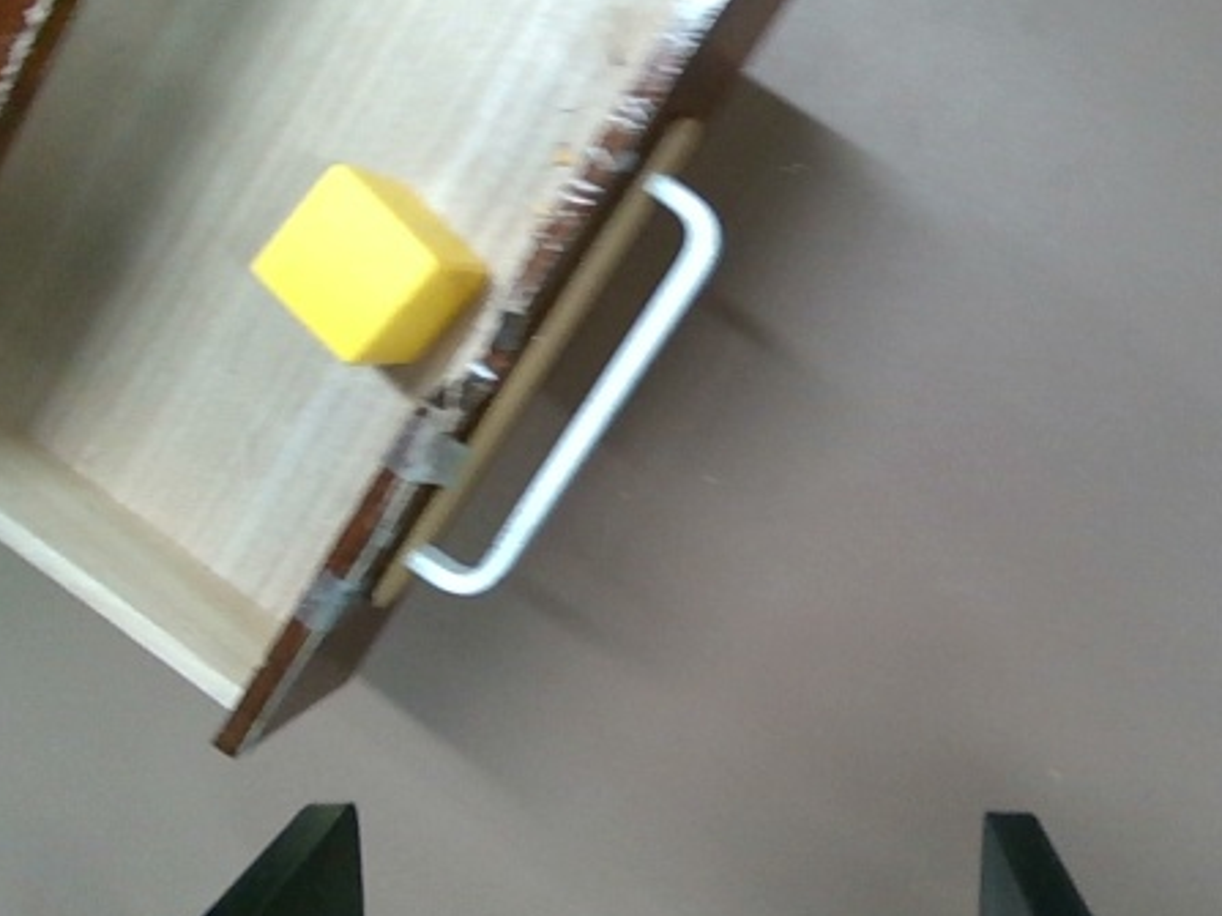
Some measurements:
<question>Edge to edge, how wide is the block?</question>
<answer>about 64mm</answer>
